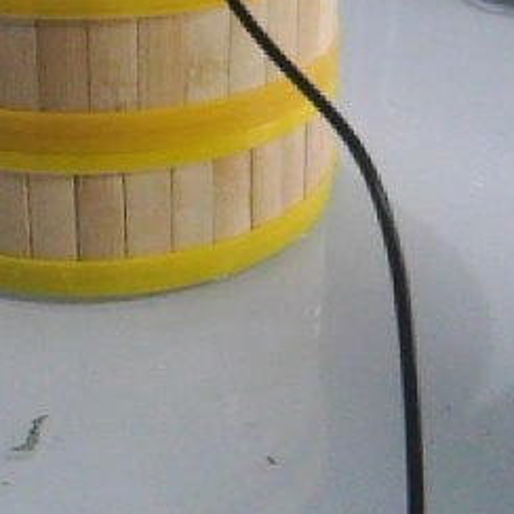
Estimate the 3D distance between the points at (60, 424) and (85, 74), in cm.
12.0
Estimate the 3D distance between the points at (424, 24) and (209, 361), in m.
0.383
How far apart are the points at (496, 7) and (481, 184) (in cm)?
27.3
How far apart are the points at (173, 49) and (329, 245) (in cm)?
12.6
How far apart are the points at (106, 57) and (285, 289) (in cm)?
12.2
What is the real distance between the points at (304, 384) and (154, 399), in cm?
5.2
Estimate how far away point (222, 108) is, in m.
0.384
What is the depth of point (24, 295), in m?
0.404
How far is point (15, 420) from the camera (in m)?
0.345
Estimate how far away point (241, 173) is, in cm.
40.2
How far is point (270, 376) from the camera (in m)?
0.366
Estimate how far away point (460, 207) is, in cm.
47.1
